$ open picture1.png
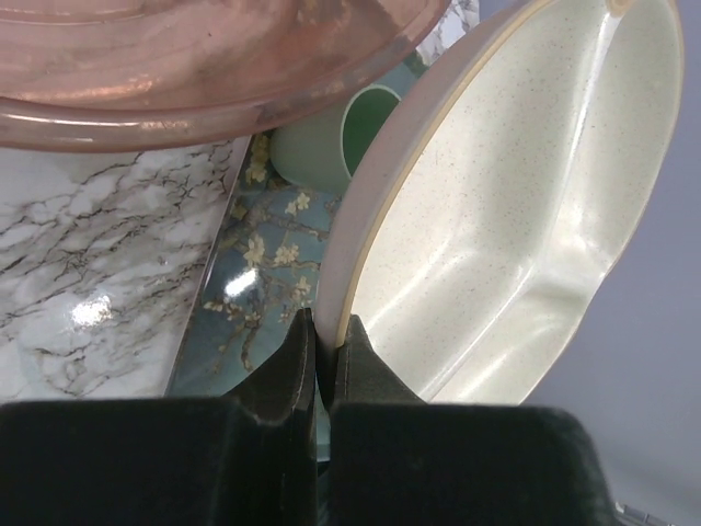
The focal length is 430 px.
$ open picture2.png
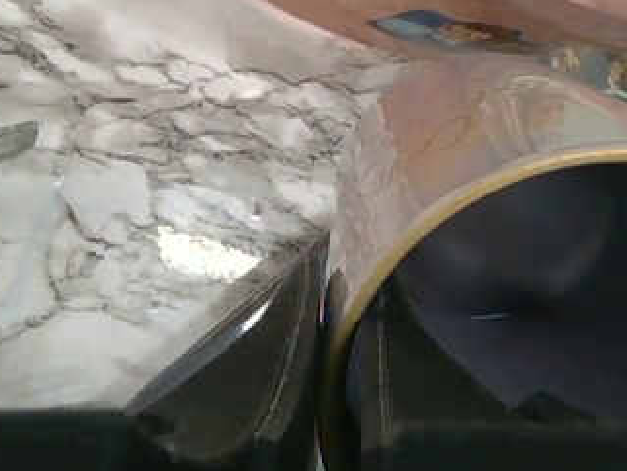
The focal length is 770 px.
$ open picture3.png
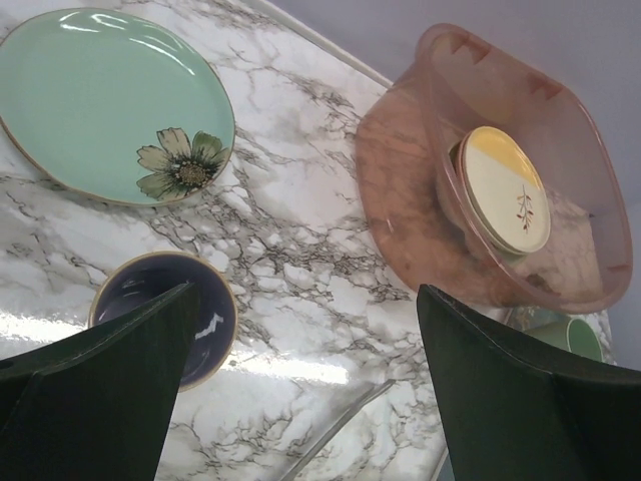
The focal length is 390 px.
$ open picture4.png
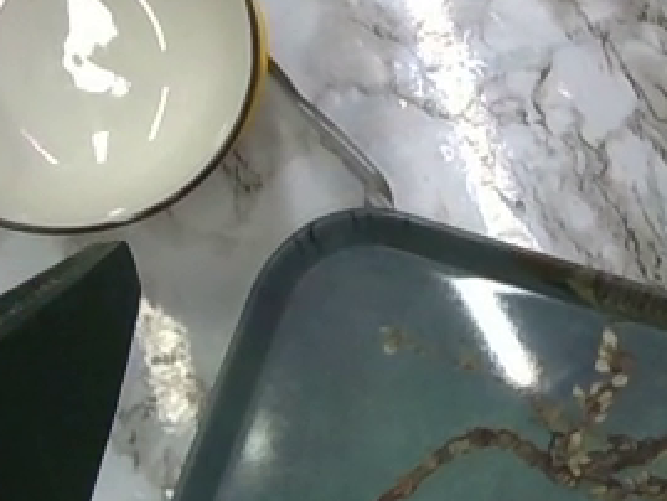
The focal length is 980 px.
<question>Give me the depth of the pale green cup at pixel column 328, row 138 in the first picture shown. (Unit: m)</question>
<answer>Estimated at 0.28 metres.</answer>
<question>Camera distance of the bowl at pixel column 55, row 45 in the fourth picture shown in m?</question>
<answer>The camera is 0.30 metres from the bowl at pixel column 55, row 45 in the fourth picture shown.</answer>
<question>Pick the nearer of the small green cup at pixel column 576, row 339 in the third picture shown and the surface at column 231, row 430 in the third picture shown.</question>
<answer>The surface at column 231, row 430 in the third picture shown, it seems.</answer>
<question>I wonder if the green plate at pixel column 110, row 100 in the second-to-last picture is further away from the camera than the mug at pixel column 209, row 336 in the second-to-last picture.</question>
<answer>yes</answer>
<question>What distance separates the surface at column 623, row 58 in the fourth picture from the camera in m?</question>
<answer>Maybe 0.39 metres.</answer>
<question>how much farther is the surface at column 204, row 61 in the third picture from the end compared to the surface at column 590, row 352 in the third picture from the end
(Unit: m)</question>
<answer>Approximately 0.21 metres.</answer>
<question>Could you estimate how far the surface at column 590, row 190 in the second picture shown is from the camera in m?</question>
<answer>I'd say 0.19 metres.</answer>
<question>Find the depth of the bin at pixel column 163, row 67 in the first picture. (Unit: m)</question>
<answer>Looks like 0.29 metres.</answer>
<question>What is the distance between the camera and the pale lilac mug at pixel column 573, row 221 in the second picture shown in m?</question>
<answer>0.19 metres, roughly.</answer>
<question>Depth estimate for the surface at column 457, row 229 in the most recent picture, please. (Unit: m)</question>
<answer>It's 0.37 metres away.</answer>
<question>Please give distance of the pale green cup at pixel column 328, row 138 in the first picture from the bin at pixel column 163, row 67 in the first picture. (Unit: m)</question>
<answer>The distance is about 0.13 metres.</answer>
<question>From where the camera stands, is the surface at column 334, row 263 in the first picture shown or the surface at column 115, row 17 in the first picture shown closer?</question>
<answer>It's the surface at column 334, row 263 in the first picture shown.</answer>
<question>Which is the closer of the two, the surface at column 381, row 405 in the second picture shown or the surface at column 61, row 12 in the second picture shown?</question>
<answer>The nearer one is the surface at column 381, row 405 in the second picture shown.</answer>
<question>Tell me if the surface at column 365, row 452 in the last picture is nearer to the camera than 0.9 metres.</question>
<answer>yes</answer>
